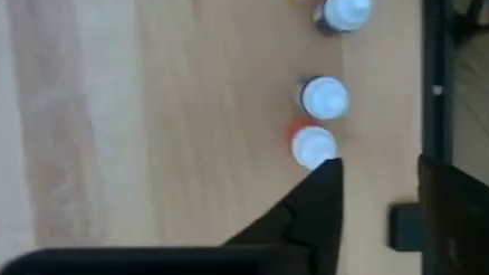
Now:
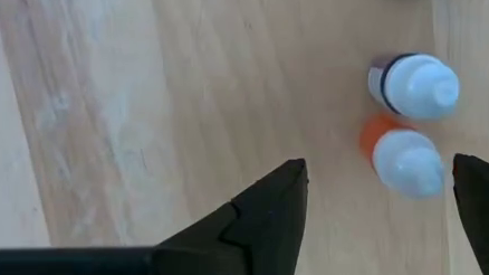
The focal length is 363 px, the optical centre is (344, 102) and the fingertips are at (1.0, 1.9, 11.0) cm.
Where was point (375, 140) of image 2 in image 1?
[294, 132]
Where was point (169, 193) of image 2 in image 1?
[135, 169]
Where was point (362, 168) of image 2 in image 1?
[283, 151]
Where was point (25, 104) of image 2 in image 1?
[23, 91]
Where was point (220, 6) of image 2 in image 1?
[189, 30]
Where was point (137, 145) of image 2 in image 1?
[114, 131]
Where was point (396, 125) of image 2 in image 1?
[309, 123]
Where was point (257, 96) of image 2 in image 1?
[211, 98]
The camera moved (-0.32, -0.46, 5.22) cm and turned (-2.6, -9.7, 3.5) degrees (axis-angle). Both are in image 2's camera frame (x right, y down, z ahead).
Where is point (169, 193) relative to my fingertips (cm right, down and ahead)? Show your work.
Match in image 1: (135, 169)
Lens distortion: small
With the camera's turn undone = (135, 169) rotated by (2.6, 9.7, -3.5) degrees = (215, 157)
Disparity in x = 215 - 169 = 46 px
Pixels from centre = 215 - 344 = -129 px
Depth = (focal length * move right - pixels from centre * move ahead) / disparity = (363 * (-0.32) - (-129) * 5.22) / 46 = (-116.16 - (-673.38)) / 46 = 557.22 / 46 = 12.1 cm
Right of the camera = (x - centre x) * depth / focal length = (169 - 344) * 12.1 / 363 = -5.8 cm
Down from the camera = (y - centre y) * depth / focal length = (193 - 102) * 12.1 / 363 = 3.0 cm
Offset = (right, down, depth) - fingertips = (-5.8, 3.0, 12.1) - (1.0, 1.9, 11.0) = (-6.8, 1.1, 1.1) cm
Between the fingers? no
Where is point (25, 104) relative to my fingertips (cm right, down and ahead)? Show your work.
Match in image 1: (23, 91)
Lens distortion: small
With the camera's turn undone = (23, 91) rotated by (2.6, 9.7, -3.5) degrees = (118, 92)
Disparity in x = 118 - 25 = 93 px
Pixels from centre = 118 - 344 = -226 px
Depth = (focal length * move right - pixels from centre * move ahead) / disparity = (363 * (-0.32) - (-226) * 5.22) / 93 = (-116.16 - (-1179.72)) / 93 = 1063.56 / 93 = 11.4 cm
Right of the camera ≈ -10.2 cm
Down from the camera ≈ 0.1 cm
Offset = (right, down, depth) - fingertips = (-10.2, 0.1, 11.4) - (1.0, 1.9, 11.0) = (-11.2, -1.8, 0.4) cm
Between the fingers? no
